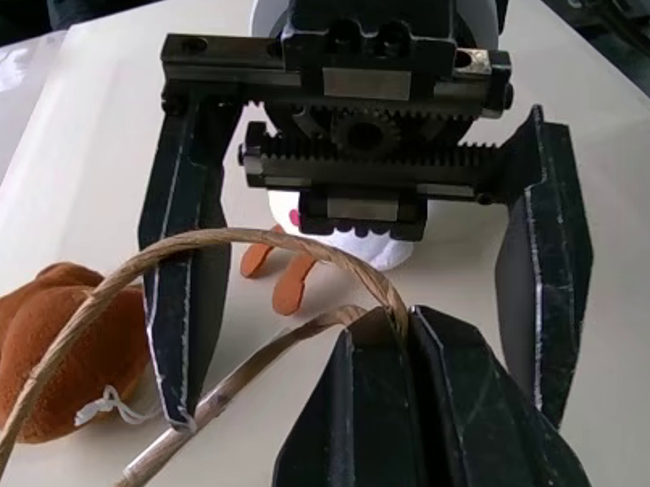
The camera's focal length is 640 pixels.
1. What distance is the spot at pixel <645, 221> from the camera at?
Around 25.5 cm.
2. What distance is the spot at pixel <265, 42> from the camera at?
Around 13.9 cm.
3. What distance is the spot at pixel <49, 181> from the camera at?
Around 40.1 cm.
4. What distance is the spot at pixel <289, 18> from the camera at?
Around 12.5 cm.
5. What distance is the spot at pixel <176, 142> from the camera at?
Around 13.8 cm.
